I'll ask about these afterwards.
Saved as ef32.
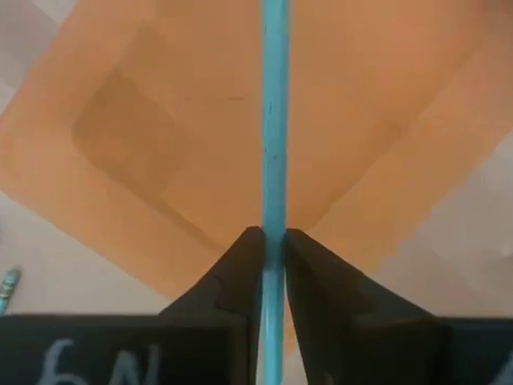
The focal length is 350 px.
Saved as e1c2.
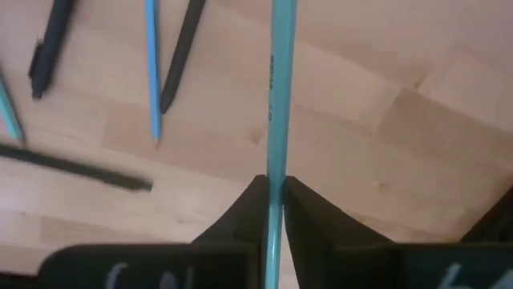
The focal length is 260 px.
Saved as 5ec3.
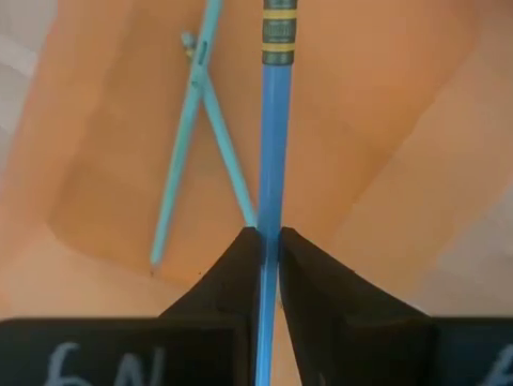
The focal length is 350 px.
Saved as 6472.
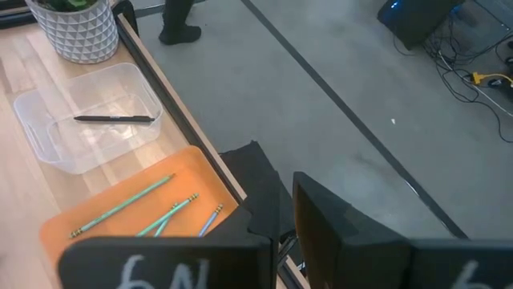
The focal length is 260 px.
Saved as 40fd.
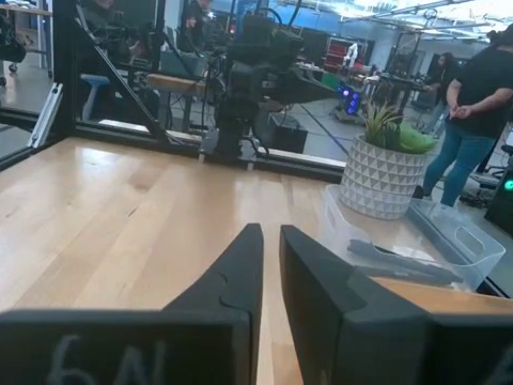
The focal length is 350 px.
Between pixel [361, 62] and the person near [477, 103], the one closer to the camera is the person near [477, 103].
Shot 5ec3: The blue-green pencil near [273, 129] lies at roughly 90 millimetres from the camera.
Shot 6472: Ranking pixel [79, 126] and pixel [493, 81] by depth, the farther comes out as pixel [493, 81].
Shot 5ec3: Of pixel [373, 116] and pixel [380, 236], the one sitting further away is pixel [380, 236].
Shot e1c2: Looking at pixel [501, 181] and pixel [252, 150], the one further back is pixel [501, 181].
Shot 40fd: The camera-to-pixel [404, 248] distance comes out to 532 millimetres.
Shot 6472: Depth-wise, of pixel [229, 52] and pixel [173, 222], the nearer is pixel [173, 222].
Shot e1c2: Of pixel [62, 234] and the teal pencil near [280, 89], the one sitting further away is pixel [62, 234].
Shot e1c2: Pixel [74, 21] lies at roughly 180 millimetres from the camera.
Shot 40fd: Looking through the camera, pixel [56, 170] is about 563 millimetres away.
